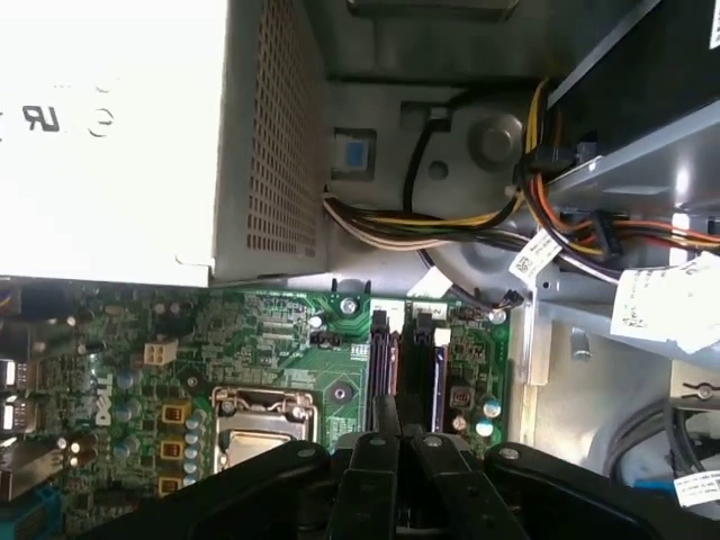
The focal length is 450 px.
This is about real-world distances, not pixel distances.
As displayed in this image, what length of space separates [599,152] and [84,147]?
13.6 centimetres

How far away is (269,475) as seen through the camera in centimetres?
9.5

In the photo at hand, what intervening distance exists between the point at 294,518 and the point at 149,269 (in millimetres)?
65

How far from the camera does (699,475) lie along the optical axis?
19.3 centimetres

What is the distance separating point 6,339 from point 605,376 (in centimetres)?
28.7

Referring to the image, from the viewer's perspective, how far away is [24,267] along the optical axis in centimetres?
7.9

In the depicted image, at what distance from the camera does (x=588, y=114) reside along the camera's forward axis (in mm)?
143

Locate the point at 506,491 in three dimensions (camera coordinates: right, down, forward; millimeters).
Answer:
(34, 51, 103)

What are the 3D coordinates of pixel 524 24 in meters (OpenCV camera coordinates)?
(0.058, -0.089, 0.156)

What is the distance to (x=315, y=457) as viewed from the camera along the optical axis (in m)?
0.11

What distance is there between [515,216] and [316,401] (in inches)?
5.32

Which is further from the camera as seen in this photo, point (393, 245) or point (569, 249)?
point (393, 245)

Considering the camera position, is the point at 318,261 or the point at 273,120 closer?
the point at 273,120

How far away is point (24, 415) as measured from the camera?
0.23 meters

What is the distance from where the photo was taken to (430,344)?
20.2 cm

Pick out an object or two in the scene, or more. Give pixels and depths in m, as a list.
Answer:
- motherboard [305,360]: 0.221 m
- power supply [113,136]: 0.077 m

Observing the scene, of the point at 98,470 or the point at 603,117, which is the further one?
the point at 98,470

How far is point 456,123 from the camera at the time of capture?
0.734ft
